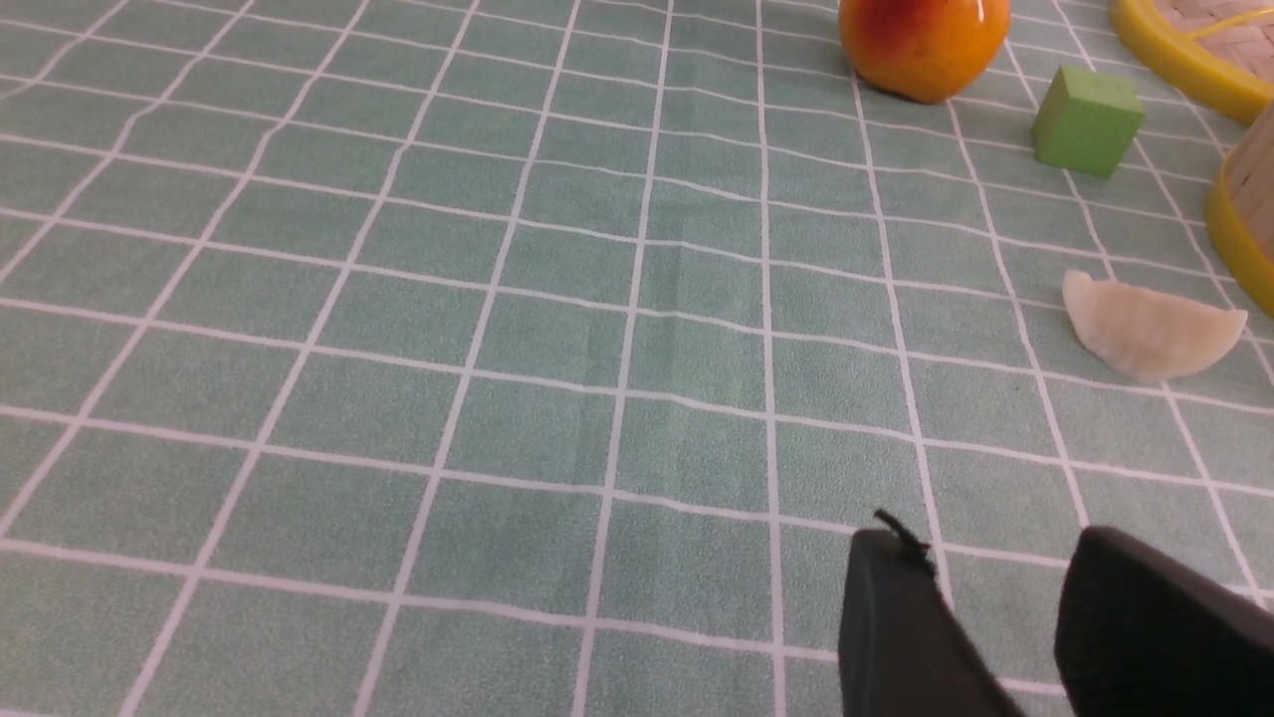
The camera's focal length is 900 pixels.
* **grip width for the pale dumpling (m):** 0.034
